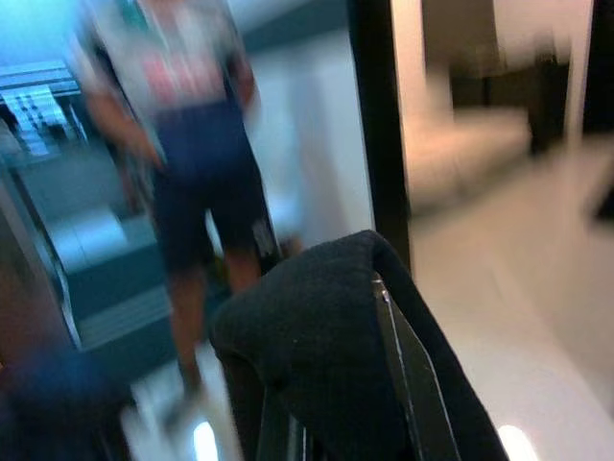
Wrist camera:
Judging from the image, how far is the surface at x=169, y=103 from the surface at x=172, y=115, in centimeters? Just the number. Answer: 3.1
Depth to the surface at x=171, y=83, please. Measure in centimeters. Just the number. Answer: 99.1
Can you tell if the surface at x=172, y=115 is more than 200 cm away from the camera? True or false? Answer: False
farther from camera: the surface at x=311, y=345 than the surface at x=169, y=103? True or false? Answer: False
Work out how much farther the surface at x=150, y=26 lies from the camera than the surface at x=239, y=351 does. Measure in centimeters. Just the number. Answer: 86.8
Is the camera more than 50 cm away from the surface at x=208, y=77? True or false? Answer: True
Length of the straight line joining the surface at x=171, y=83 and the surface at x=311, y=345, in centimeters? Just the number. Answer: 106.2
